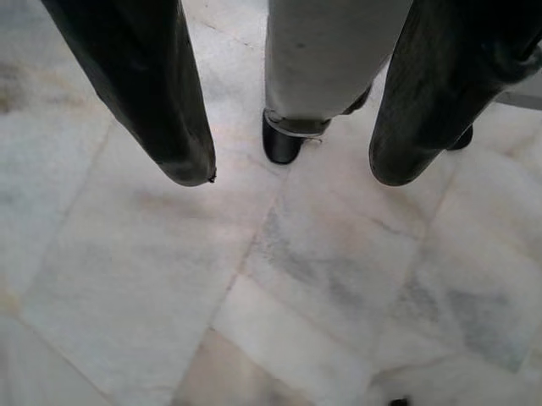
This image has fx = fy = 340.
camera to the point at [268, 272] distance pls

Roughly 23.3 in.

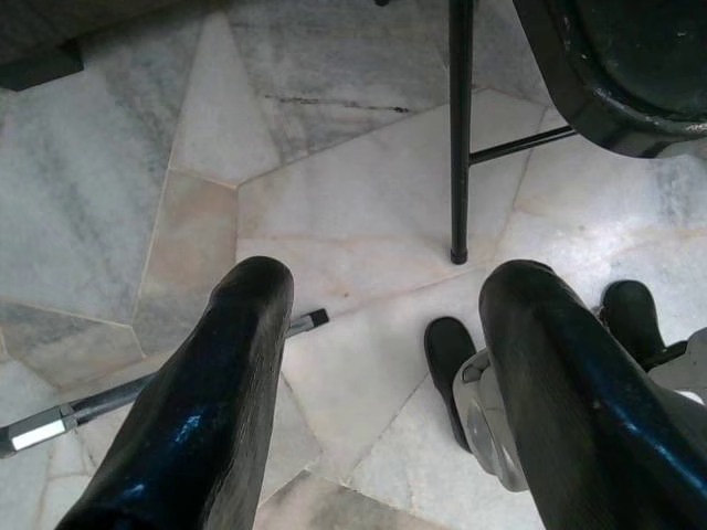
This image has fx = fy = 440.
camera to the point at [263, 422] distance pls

Roughly 3.0 in.

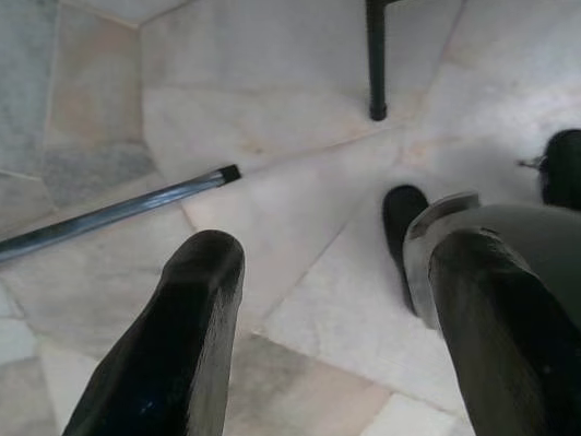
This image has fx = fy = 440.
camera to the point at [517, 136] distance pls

Roughly 21.4 in.

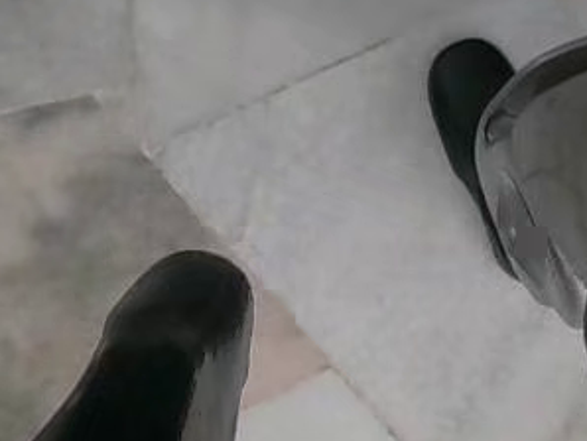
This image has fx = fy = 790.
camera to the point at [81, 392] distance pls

Roughly 2.7 in.

